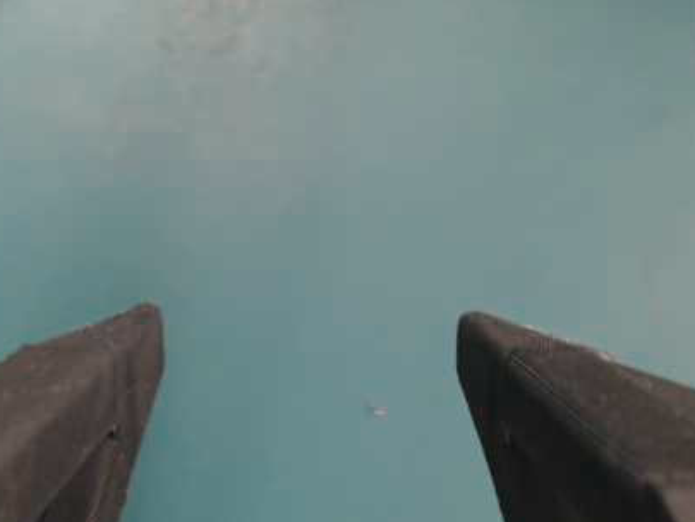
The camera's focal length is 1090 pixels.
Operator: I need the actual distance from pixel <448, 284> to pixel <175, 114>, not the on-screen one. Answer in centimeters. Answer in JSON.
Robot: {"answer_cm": 7.8}
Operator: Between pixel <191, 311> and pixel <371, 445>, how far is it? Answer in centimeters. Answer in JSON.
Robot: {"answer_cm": 5.0}
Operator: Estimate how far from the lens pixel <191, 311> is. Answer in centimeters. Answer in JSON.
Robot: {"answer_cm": 24.6}
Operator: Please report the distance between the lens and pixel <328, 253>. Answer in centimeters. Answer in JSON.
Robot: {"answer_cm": 25.4}
